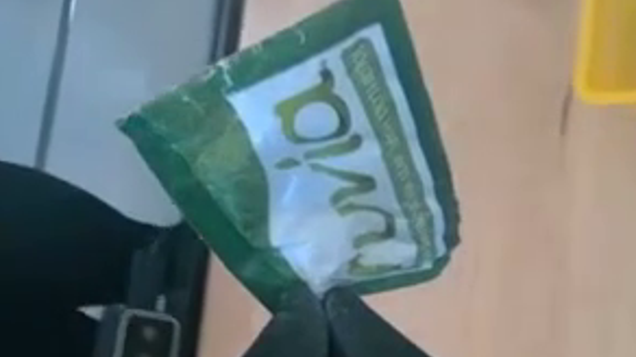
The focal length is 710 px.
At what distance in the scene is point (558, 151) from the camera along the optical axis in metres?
0.34

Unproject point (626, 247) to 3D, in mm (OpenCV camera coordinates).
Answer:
(133, 30, 315)

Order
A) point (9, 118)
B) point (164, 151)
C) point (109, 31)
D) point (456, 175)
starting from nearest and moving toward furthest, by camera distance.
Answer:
1. point (164, 151)
2. point (456, 175)
3. point (109, 31)
4. point (9, 118)

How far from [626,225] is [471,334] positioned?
86 mm

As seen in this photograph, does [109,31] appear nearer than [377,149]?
No

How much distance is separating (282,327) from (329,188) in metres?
0.02

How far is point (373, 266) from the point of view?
104 mm

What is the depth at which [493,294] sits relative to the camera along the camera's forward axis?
345 millimetres

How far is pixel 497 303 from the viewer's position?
342 millimetres

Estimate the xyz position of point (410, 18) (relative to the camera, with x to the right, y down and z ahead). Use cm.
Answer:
(5.3, -9.3, 42.0)

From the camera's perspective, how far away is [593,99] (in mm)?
283

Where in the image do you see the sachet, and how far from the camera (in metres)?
(312,149), 0.099 metres

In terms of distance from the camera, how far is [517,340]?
1.090ft

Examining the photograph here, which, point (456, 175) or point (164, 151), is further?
point (456, 175)

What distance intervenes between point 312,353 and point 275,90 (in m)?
0.04

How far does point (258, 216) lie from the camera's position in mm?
99

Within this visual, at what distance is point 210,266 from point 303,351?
40.4 cm

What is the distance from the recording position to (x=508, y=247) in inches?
13.67
